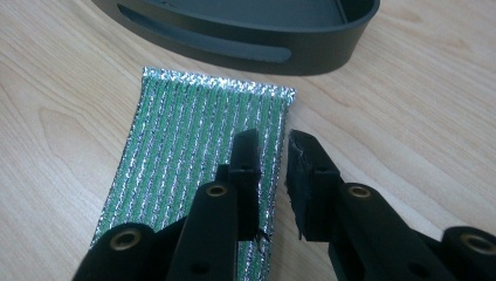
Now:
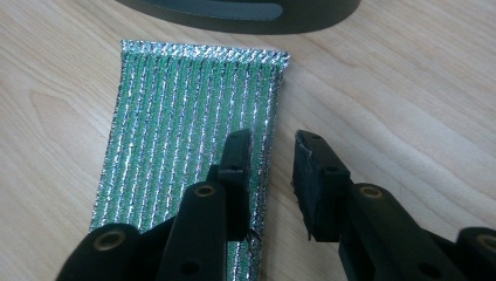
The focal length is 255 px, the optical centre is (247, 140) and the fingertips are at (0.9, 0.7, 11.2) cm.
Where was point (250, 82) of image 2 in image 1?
[262, 111]
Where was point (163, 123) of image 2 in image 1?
[178, 142]
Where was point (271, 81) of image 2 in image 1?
[281, 111]
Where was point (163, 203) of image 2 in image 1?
[172, 219]
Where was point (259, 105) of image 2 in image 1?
[270, 131]
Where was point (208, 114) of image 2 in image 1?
[223, 136]
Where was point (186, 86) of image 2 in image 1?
[203, 110]
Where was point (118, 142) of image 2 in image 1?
[132, 158]
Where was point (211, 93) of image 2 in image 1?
[226, 118]
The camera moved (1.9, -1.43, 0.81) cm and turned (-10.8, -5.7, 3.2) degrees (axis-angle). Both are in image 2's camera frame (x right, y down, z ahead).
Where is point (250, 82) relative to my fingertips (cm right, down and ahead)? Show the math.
Match in image 1: (262, 111)
Lens distortion: small
Corrected for the turn = (262, 111) rotated by (10.8, 5.7, -3.2) degrees = (286, 58)
Shift in x = 286 - 250 = 36 px
Pixels from centre = 286 - 247 = 39 px
Depth = (focal length * move right - pixels from centre * move ahead) / shift = (255 * 1.9 - 39 * 0.81) / 36 = (484.5 - 31.59) / 36 = 452.91 / 36 = 12.6 cm
Right of the camera = (x - centre x) * depth / focal length = (250 - 247) * 12.6 / 255 = 0.1 cm
Down from the camera = (y - centre y) * depth / focal length = (82 - 140) * 12.6 / 255 = -2.9 cm
From the fingertips = (right, down, depth) - fingertips = (0.1, -2.9, 12.6) - (0.9, 0.7, 11.2) = (-0.8, -3.6, 1.4) cm
Would the fingertips close on that exact spot? no
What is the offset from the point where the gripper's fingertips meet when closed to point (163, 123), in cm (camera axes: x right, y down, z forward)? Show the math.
Match in image 1: (178, 142)
Lens distortion: small
Corrected for the turn = (178, 142) rotated by (10.8, 5.7, -3.2) degrees = (203, 97)
Shift in x = 203 - 163 = 40 px
Pixels from centre = 203 - 247 = -44 px
Depth = (focal length * move right - pixels from centre * move ahead) / shift = (255 * 1.9 - (-44) * 0.81) / 40 = (484.5 - (-35.64)) / 40 = 520.14 / 40 = 13.0 cm
Right of the camera = (x - centre x) * depth / focal length = (163 - 247) * 13.0 / 255 = -4.3 cm
Down from the camera = (y - centre y) * depth / focal length = (123 - 140) * 13.0 / 255 = -0.9 cm
From the fingertips = (right, down, depth) - fingertips = (-4.3, -0.9, 13.0) - (0.9, 0.7, 11.2) = (-5.2, -1.6, 1.8) cm
Would the fingertips close on that exact spot? no
